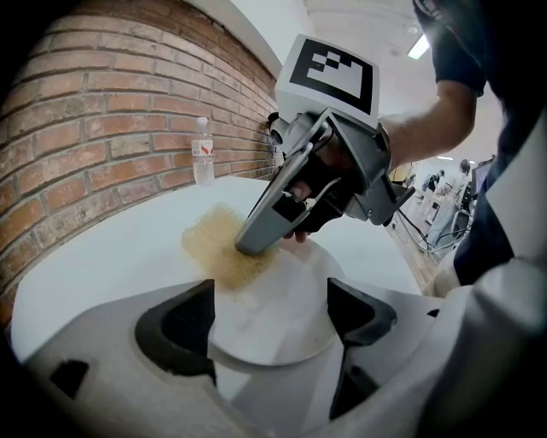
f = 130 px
Which of the point at (x=332, y=333) and the point at (x=193, y=162) is the camera farther from? Reply in plain English.
=> The point at (x=193, y=162) is further away.
What is the true 3D distance from the point at (x=171, y=236) to the point at (x=332, y=333)? (in inches) Reply in plain English.
=> It comes to 9.5 inches.
Guess how far the point at (x=346, y=228) is from the lens. (in inches) Reply in plain English.
=> Maybe 9.2 inches.
what depth is the point at (x=255, y=257) at
(in inches) Reply in plain English.
=> 5.5 inches.
Camera-to-point at (x=171, y=236) range? (in inches) Reply in plain English.
=> The depth is 6.9 inches.
camera to the point at (x=325, y=124) distance pls
(in inches) Reply in plain English.
=> It's about 3.1 inches away.
Is the separation between the point at (x=174, y=146) and the camera under 30 inches? Answer yes or no.
=> yes
